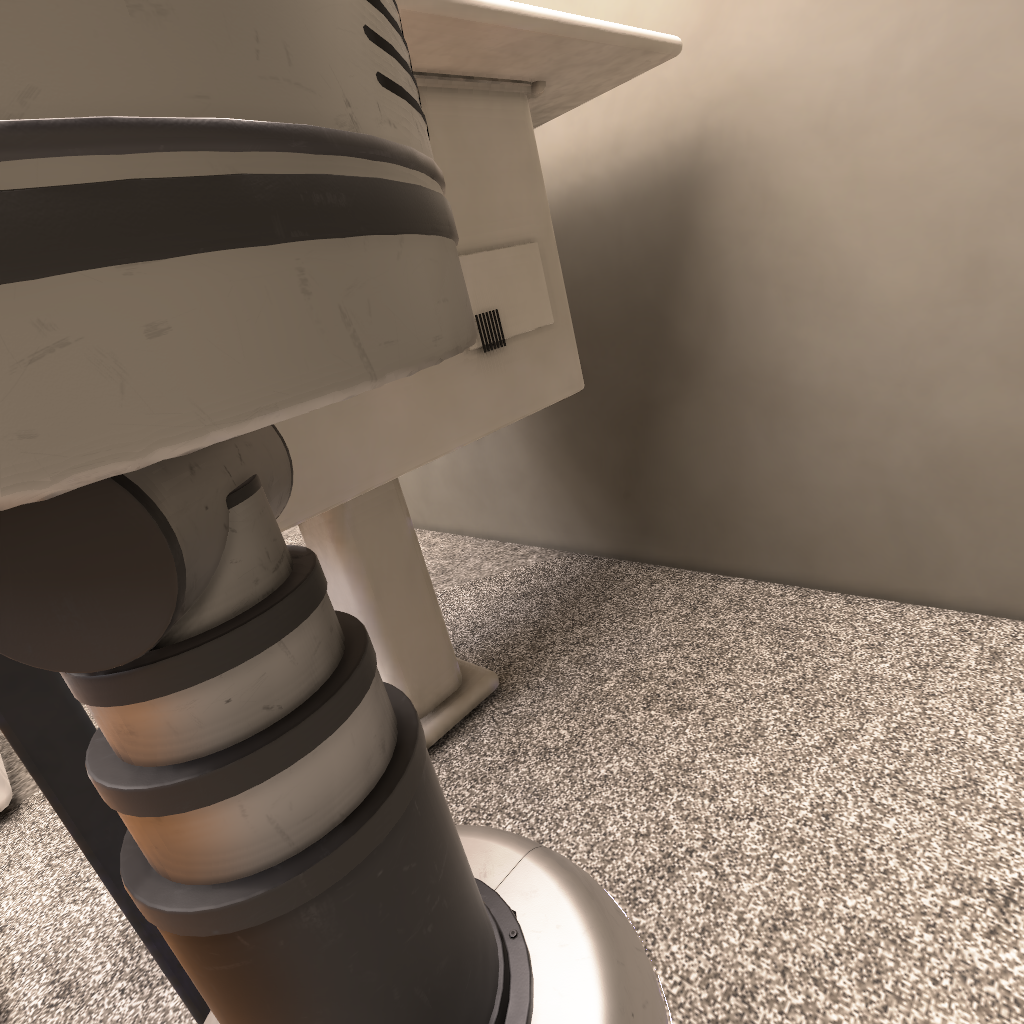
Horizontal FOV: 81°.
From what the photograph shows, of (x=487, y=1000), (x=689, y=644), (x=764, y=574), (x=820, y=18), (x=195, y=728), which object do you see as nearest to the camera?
(x=195, y=728)

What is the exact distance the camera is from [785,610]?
1.386 m

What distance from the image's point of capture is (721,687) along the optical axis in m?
1.200

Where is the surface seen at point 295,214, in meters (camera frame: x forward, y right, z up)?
(0.149, -0.054, 0.075)

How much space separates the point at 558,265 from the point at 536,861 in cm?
95.4

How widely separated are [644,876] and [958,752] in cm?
53.8

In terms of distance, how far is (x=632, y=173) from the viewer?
131.8 centimetres

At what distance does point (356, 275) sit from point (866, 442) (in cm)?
131.5

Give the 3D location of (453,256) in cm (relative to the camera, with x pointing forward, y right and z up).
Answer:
(23.0, -2.3, 9.9)

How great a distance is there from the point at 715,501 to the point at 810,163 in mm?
749

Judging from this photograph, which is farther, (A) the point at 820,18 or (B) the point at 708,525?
(B) the point at 708,525

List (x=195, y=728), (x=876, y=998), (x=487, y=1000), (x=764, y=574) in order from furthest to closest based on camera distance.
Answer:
(x=764, y=574), (x=876, y=998), (x=487, y=1000), (x=195, y=728)

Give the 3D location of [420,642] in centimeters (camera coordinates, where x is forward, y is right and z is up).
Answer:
(123.7, -19.1, -27.2)

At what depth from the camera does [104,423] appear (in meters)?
0.127

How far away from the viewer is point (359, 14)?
0.576 feet

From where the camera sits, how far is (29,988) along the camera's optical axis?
94.6 cm

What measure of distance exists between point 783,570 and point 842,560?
14.3 centimetres

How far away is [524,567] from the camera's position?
193.8 centimetres

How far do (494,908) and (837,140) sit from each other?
1280 millimetres

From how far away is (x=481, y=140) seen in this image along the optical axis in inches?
36.81

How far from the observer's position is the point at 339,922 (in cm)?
28.2

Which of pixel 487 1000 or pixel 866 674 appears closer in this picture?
pixel 487 1000

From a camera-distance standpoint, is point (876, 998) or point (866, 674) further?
point (866, 674)
